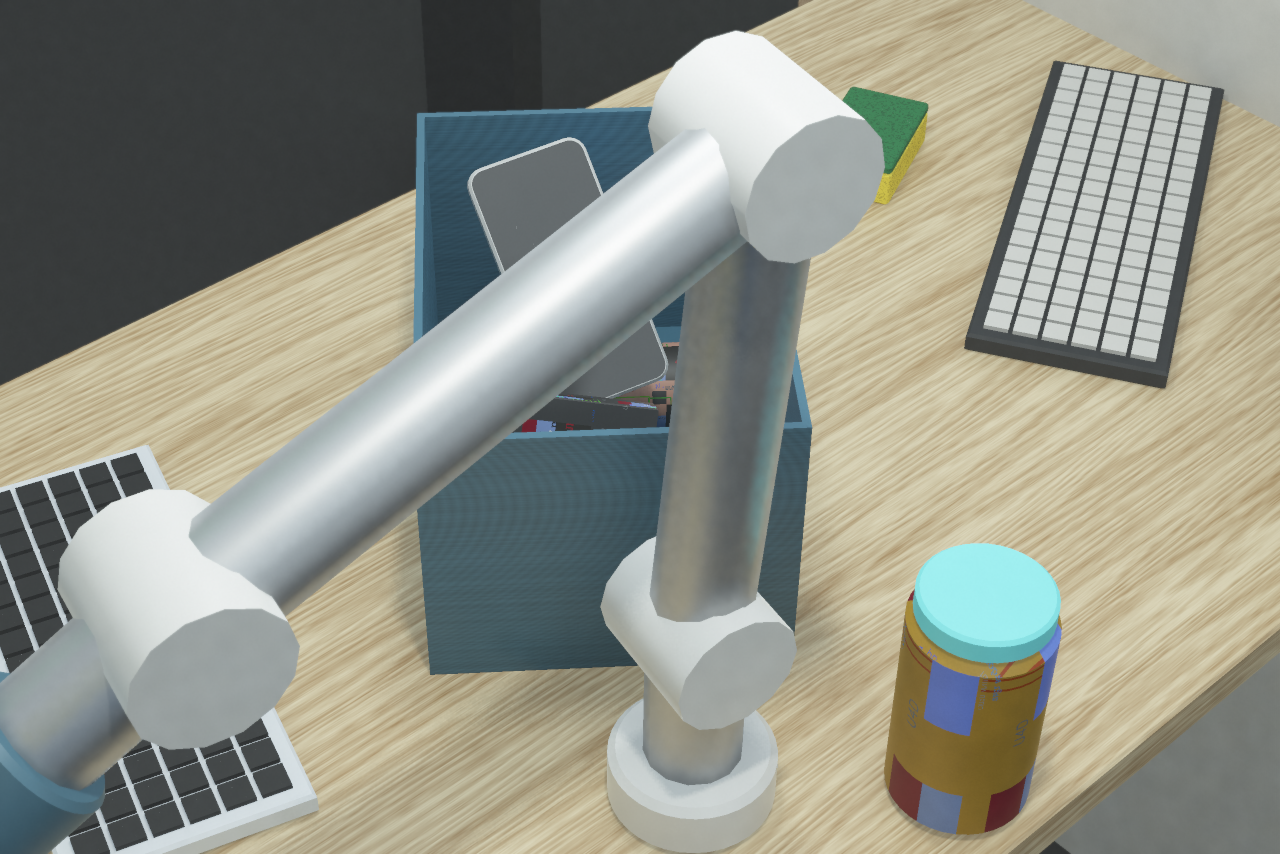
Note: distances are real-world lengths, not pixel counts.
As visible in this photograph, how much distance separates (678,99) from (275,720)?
44.4 centimetres

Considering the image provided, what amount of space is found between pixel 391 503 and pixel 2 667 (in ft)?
1.456

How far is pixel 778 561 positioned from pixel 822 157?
347mm

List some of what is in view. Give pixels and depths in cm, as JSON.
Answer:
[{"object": "jar", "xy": [972, 687], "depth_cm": 100.0}]

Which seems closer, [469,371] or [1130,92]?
[469,371]

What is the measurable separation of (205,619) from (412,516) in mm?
511

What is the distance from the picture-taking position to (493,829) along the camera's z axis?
1.078 meters

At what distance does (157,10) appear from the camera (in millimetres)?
3468

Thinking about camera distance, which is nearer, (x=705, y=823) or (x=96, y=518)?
(x=96, y=518)

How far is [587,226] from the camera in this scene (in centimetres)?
81.5

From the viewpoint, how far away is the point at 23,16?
3.449 metres

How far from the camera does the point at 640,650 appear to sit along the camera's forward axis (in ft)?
3.292

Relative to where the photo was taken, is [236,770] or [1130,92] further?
[1130,92]

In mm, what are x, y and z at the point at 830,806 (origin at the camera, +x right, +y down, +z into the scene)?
(99, 196, 1092)

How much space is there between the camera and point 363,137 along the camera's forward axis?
3.191 m

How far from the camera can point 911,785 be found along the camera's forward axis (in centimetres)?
106.6

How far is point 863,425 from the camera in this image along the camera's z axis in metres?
1.319

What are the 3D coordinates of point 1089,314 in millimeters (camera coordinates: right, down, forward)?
(294, -74, 1379)
